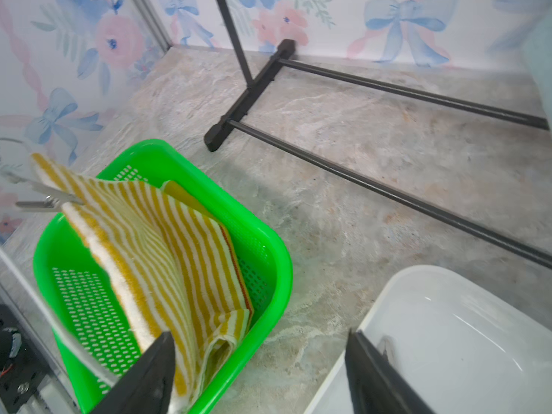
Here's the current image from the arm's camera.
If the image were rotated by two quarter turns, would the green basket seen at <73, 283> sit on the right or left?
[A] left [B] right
B
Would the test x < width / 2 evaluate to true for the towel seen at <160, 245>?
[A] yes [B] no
A
